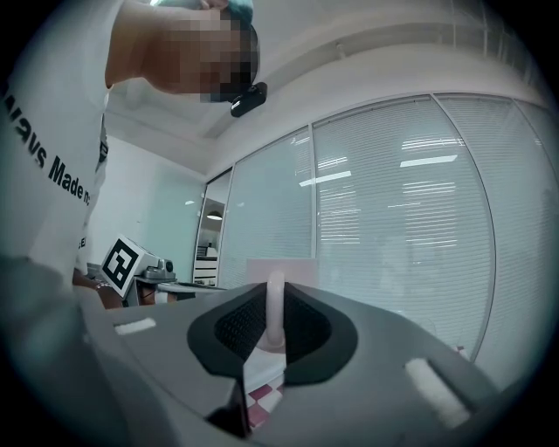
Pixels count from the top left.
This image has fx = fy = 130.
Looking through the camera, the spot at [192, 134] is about 2390 mm away.
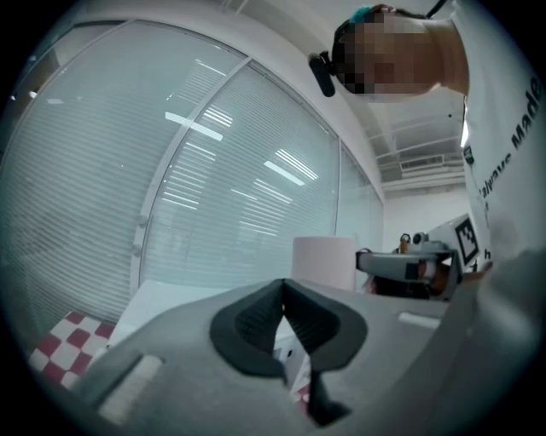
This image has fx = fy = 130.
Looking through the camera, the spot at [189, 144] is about 474 mm away.
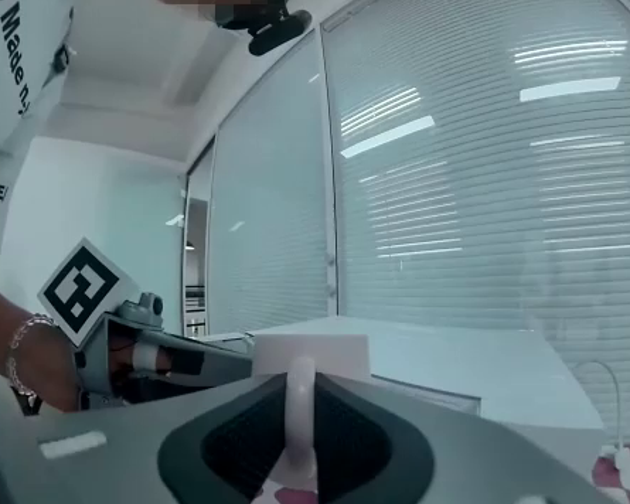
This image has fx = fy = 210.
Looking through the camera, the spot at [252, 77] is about 1417 mm away.
